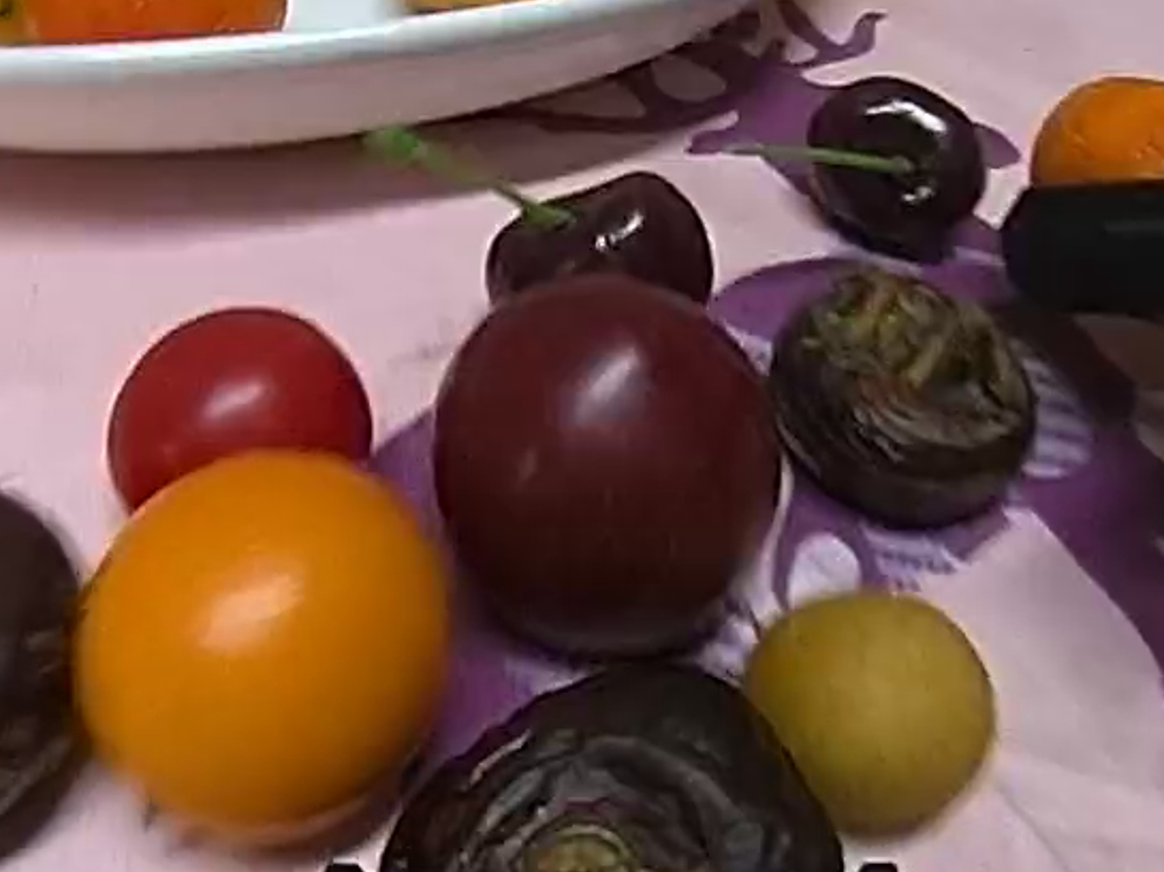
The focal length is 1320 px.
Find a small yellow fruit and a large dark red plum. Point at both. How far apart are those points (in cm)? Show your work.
Small yellow fruit: at (872, 704), depth ≈ 12.9 cm
Large dark red plum: at (601, 454), depth ≈ 13.2 cm
Gap across the image ≈ 3.7 cm
Depth gap = 13.2 − 12.9 = 0.3 cm
Straight-line distance = √(gap across the image² + depth gap²) = √(3.7² + 0.3²) = 3.7 cm
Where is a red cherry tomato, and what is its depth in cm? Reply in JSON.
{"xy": [242, 402], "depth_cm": 14.1}
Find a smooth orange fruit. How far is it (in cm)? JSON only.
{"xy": [259, 640], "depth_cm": 11.5}
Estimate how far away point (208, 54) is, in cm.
16.2
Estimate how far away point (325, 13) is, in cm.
22.9
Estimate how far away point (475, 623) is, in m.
0.154
